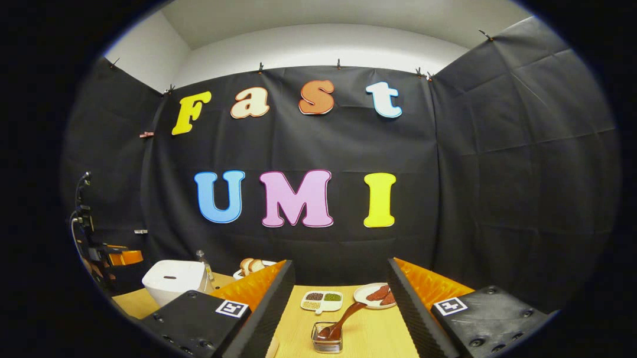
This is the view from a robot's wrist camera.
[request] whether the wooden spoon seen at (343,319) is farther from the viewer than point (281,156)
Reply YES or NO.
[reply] NO
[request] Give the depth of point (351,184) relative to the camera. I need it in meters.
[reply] about 0.894 m
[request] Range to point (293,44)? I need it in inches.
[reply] about 45.2 in
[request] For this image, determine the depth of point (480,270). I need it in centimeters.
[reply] about 51.2 cm
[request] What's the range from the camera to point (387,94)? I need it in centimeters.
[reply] about 95.5 cm
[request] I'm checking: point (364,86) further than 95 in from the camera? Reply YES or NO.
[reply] NO
